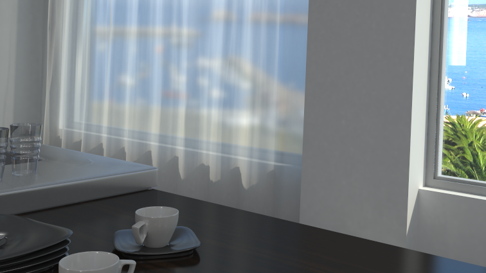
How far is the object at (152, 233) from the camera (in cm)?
104.6
